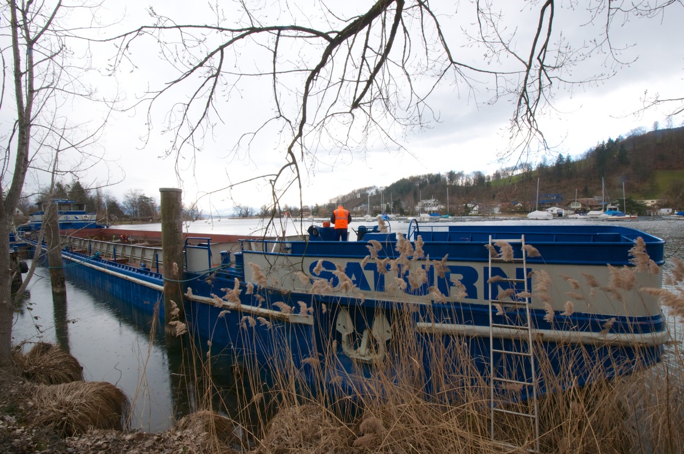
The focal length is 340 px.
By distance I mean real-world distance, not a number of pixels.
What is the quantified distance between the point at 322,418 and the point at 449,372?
1158 mm

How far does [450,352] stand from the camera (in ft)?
10.8

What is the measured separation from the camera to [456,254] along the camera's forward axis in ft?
14.3

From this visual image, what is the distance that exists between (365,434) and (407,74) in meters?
3.66

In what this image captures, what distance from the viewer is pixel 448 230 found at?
261 inches

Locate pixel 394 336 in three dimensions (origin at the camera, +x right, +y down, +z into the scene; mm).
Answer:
(511, 1072, 3352)

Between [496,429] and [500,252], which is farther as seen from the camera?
[500,252]

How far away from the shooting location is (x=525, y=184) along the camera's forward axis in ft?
14.0

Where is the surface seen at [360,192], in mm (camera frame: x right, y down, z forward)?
(1029, -1900, 19000)

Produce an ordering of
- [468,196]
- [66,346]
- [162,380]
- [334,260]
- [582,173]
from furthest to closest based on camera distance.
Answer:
[582,173] > [468,196] > [66,346] > [162,380] > [334,260]

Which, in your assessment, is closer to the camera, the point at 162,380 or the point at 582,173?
the point at 162,380

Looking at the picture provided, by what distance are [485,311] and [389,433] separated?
7.60 ft

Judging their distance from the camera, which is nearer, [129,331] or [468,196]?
[129,331]

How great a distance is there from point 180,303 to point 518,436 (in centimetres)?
733

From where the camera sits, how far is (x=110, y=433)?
10.8 ft

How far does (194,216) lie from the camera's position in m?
3.70

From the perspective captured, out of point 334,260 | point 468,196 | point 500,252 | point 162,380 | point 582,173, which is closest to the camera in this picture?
point 500,252

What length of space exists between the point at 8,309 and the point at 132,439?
106 inches

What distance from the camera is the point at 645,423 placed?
216 centimetres

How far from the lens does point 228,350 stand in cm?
761

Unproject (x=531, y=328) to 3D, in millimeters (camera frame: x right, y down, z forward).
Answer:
(1576, 844, 2844)

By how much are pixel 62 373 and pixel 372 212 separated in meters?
49.9

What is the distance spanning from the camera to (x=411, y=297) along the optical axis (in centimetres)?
389
